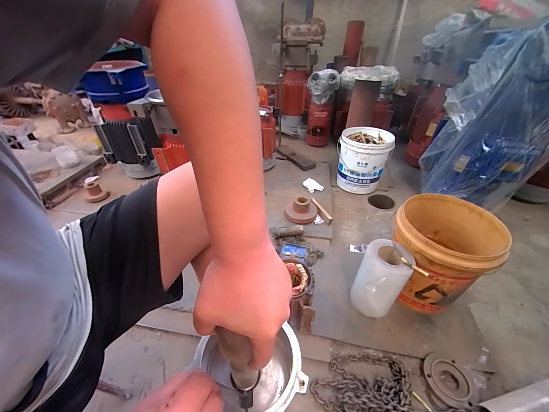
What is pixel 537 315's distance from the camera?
83.2cm

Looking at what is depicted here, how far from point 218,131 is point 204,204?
0.072 meters

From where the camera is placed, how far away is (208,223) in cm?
23.5

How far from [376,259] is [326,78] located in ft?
3.977

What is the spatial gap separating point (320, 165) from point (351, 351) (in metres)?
1.206

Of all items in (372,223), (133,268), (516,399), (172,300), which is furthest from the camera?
(372,223)

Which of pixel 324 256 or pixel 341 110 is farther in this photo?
pixel 341 110

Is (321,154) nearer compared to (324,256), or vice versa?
(324,256)

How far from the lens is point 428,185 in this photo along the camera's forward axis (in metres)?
1.236

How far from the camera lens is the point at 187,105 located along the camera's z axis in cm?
20.5

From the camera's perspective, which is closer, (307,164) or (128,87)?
(128,87)

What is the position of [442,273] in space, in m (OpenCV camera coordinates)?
(0.481, 0.192, 0.663)

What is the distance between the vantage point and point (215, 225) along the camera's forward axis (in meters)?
0.232

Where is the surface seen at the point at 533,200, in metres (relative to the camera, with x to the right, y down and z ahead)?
(1.381, -0.031, 1.235)

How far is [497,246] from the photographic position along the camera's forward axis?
28.83 inches

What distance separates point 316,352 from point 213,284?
2.099 ft

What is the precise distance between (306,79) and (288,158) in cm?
62.3

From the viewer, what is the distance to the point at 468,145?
0.991 m

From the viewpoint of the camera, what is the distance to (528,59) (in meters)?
0.725

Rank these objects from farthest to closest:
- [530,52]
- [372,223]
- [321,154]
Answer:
[321,154], [372,223], [530,52]

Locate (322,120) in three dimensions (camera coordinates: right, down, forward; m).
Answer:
(0.340, -0.605, 1.648)

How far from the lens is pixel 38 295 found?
0.809 ft

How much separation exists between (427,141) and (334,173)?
22.98 inches
